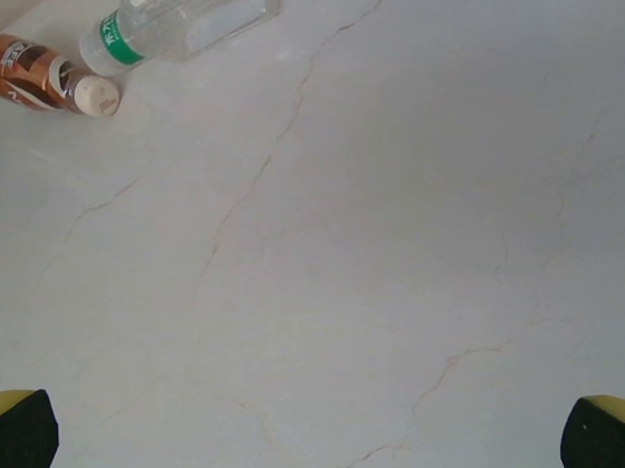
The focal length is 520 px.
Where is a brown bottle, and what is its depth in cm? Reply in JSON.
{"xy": [16, 69], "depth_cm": 44.3}
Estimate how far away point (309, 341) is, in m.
0.277
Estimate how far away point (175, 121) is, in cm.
39.1
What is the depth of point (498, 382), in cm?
22.2
